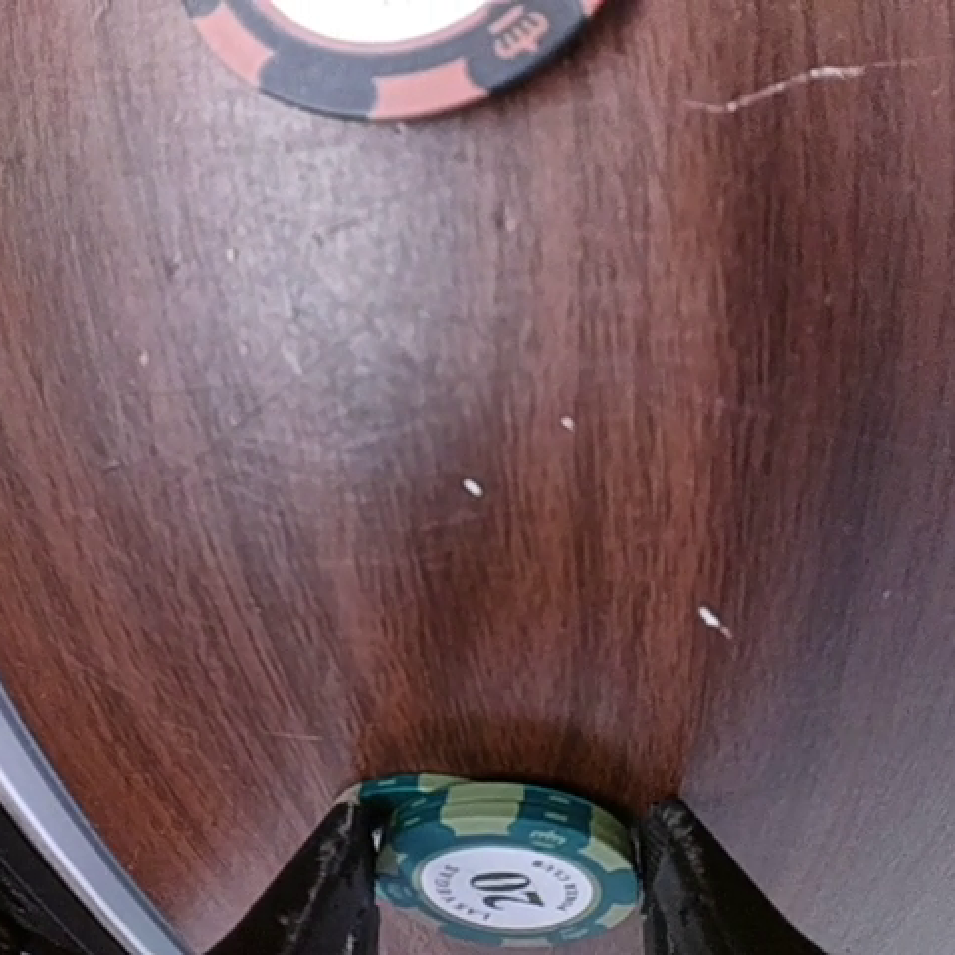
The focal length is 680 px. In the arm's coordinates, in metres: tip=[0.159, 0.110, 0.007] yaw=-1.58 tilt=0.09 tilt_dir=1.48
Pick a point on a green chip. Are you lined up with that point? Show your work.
Green chip: pixel (502, 864)
Going straight down, the gripper lands at: (508, 834)
Gap right in the image ≈ -0.001 m
Gap up in the image ≈ 0.003 m
Image right, in the arm's axes = (cos(yaw), sin(yaw)) = (cos(-1.58), sin(-1.58)) = (-0.009, -1.000)
Image up, in the arm's axes = (-sin(yaw), cos(yaw)) = (1.000, -0.009)
Move = gap right · image right + gap up · image up = -0.001 · (-0.009, -1.000) + 0.003 · (1.000, -0.009) = (0.003, 0.001) m
Goal = tip + move = (0.159, 0.110) + (0.003, 0.001) = (0.162, 0.111) m
Distance to move = √(0.003² + 0.001²) = 0.003 m
Lined up (within 0.02 m)? 0.003 < 0.02, so yes
